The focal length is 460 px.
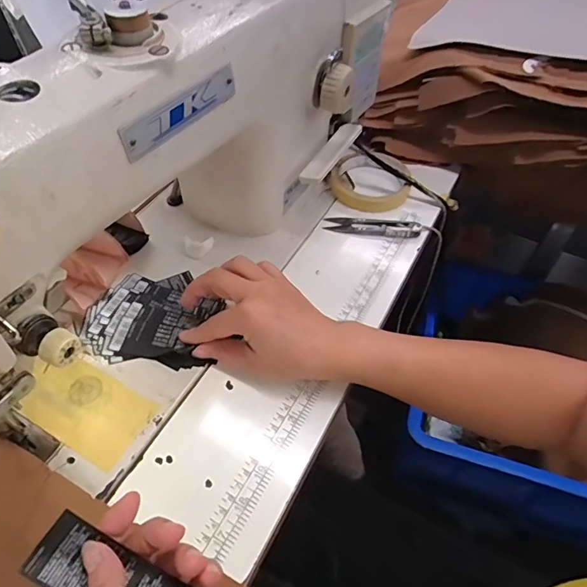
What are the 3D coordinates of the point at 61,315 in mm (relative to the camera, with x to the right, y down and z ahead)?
(-207, 20, 402)

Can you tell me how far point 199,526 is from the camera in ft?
1.01

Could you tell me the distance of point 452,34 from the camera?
3.222 ft

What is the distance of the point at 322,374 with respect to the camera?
357 millimetres

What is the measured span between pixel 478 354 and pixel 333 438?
289 mm

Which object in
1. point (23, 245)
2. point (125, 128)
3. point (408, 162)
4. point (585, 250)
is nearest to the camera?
point (23, 245)

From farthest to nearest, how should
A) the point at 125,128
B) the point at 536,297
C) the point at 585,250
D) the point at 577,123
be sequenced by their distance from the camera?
the point at 585,250
the point at 536,297
the point at 577,123
the point at 125,128

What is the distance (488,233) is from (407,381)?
0.71 metres

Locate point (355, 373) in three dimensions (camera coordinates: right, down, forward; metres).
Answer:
(0.047, 0.062, 0.354)

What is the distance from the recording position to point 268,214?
470 mm

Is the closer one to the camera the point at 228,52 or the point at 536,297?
the point at 228,52

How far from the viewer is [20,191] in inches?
8.46

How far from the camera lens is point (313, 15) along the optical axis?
380 millimetres

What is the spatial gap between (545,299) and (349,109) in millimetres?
480

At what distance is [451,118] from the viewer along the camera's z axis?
1.737 feet

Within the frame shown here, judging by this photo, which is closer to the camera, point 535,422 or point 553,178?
point 535,422

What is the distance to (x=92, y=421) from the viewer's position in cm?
35.0

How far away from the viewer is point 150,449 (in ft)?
1.12

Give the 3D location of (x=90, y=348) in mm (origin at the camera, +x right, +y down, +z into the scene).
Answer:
(-175, 48, 389)

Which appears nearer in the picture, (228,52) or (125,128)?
(125,128)

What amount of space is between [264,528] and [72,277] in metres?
0.28

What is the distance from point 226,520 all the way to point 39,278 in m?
0.20

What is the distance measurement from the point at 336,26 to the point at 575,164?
28.6cm
